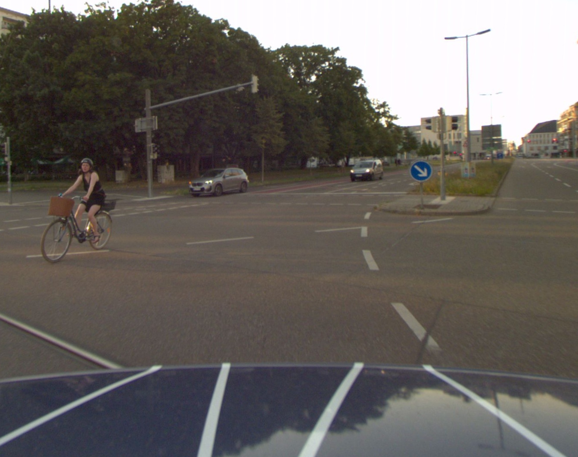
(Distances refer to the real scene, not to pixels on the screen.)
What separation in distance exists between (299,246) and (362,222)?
371cm

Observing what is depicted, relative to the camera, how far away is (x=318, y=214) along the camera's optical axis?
13530mm

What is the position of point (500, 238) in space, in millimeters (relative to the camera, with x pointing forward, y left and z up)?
(9284, -4349, -135)

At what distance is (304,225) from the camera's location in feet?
36.2

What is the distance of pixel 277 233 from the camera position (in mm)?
9792

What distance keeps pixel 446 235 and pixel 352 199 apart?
874 centimetres

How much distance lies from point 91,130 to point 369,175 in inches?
849

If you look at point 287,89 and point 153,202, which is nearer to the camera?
point 153,202

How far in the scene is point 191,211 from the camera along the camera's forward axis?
1486 cm

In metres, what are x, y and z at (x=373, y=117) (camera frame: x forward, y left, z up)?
(78.40, -16.09, 22.04)

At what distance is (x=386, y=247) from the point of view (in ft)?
27.0

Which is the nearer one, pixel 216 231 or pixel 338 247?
pixel 338 247

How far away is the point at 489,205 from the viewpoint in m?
15.4

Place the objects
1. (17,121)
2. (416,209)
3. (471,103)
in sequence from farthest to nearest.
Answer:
(17,121) > (471,103) > (416,209)

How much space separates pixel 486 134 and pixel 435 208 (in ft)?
136

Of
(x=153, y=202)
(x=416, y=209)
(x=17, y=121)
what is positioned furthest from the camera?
(x=17, y=121)

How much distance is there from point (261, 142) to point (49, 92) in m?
17.1

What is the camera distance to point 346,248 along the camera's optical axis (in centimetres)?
802

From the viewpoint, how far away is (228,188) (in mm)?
22644

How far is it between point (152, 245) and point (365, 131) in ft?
205

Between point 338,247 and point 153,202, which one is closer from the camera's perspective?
point 338,247

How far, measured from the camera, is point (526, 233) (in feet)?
32.9

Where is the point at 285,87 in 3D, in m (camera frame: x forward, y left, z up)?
(37.42, 0.50, 13.76)
